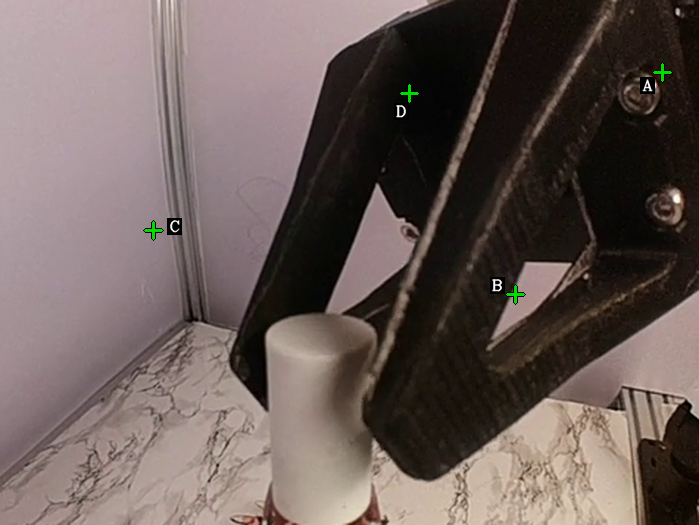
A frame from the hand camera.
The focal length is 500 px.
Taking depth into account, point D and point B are 61 cm apart.
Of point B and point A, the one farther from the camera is point B.
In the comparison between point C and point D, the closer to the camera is point D.
